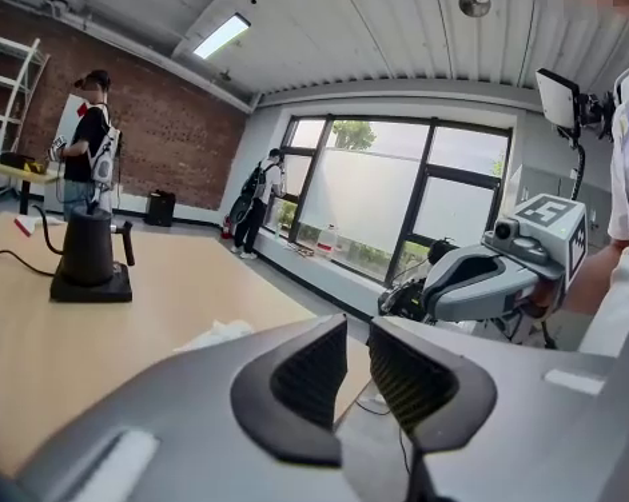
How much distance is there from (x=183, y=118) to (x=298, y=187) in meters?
2.450

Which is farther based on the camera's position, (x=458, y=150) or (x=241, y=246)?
(x=241, y=246)

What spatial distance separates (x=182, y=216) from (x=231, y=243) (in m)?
1.109

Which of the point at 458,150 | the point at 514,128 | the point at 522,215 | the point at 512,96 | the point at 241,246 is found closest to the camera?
the point at 522,215

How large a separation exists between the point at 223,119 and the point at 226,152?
66.1cm

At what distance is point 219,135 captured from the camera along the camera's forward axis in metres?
3.493

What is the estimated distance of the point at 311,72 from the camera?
2265mm

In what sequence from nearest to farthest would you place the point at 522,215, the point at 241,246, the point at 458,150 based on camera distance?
the point at 522,215 < the point at 458,150 < the point at 241,246

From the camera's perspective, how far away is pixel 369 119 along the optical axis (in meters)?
2.441

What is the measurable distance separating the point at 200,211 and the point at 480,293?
4425 mm

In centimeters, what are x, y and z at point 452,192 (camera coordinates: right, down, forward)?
(152.0, -62.6, 184.5)

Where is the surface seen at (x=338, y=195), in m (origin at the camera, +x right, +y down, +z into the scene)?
(0.326, -0.784, 2.766)

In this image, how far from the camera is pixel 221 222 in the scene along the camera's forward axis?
4.168 meters

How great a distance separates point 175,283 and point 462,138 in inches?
109.59

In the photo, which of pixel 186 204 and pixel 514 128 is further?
pixel 186 204

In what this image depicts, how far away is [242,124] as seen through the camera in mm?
3705

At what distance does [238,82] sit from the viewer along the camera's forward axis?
3.053 metres

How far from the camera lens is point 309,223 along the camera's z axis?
3098 millimetres

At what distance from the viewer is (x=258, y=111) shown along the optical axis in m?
3.602

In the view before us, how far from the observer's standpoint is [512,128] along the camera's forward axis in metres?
1.301

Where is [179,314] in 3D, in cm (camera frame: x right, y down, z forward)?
(-32.3, 15.5, 45.4)

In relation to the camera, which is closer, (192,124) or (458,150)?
(458,150)

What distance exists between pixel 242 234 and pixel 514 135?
3.878 meters
